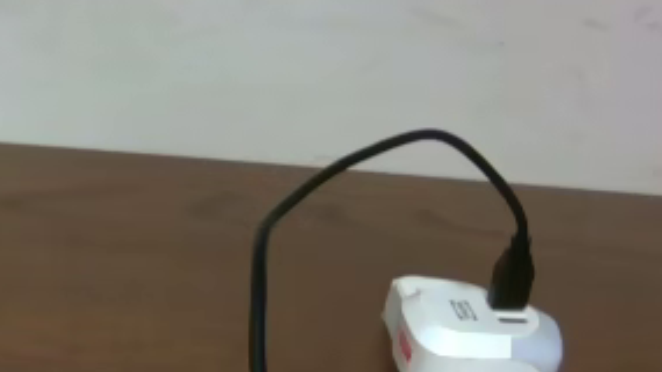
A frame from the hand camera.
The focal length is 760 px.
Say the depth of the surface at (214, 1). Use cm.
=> Its depth is about 57.8 centimetres.
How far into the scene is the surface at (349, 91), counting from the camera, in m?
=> Its depth is about 0.628 metres.
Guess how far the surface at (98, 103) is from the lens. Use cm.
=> Its depth is about 59.5 centimetres.
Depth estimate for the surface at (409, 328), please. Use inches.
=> 14.0 inches.
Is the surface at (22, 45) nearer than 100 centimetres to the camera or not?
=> Yes.
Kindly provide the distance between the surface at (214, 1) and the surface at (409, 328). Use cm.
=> Somewhere around 32.7 centimetres.
